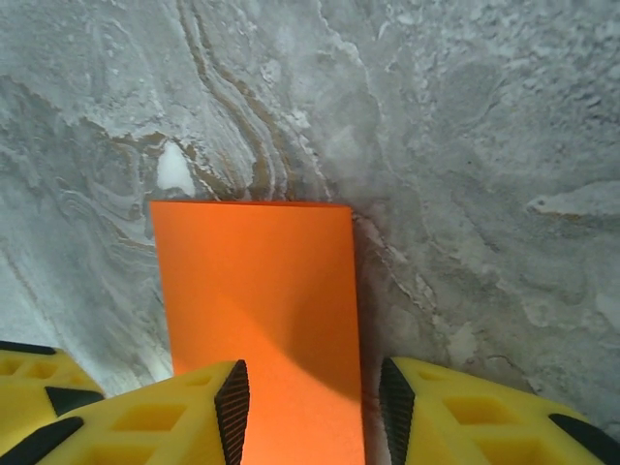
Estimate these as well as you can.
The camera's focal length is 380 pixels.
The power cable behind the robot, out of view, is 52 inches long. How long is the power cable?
52 inches
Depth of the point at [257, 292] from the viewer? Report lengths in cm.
11.3
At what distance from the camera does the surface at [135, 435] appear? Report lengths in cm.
5.9
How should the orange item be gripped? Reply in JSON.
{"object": "orange item", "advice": "Grip gently by opposite edges and avoid squeezing hard"}
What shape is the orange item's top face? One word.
Rectangular
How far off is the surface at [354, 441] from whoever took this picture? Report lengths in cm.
10.2
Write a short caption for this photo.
Yellow gripper fingers reach toward an orange item on a grey marbled surface.
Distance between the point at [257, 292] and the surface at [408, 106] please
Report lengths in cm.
6.7
